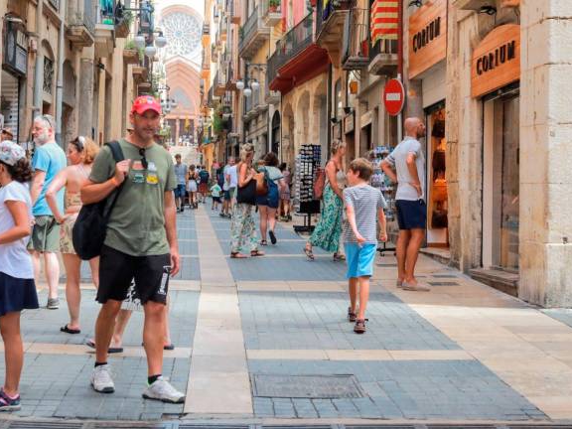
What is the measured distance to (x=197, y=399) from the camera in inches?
212

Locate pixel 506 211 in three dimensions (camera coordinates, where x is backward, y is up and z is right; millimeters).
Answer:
(-11553, 44, 2777)

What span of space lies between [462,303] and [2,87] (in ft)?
34.6

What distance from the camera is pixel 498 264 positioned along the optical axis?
11614 mm

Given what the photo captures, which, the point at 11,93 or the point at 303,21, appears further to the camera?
the point at 303,21

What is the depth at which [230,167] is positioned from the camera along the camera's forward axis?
2089cm

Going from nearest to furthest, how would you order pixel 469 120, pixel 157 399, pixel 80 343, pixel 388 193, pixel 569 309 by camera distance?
1. pixel 157 399
2. pixel 80 343
3. pixel 569 309
4. pixel 469 120
5. pixel 388 193

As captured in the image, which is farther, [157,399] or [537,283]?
[537,283]

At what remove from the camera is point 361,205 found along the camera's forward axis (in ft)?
26.4

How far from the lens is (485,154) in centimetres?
1196

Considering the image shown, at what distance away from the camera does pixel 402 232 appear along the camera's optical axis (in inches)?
412

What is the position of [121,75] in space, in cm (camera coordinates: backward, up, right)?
(-3371, 511, -606)

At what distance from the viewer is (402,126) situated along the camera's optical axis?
17.6m

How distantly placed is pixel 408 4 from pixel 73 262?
11.6m

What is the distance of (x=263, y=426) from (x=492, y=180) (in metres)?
7.73

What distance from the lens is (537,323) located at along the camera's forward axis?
8257 millimetres

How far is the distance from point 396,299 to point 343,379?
3791mm

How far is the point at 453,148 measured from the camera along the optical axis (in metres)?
12.7

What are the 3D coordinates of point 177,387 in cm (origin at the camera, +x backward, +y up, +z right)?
(-567, -107, -67)

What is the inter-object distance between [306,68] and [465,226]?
65.0ft

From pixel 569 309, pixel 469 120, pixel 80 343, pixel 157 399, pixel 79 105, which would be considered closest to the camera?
pixel 157 399

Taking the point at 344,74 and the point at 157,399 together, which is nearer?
the point at 157,399

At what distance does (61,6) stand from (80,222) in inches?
615
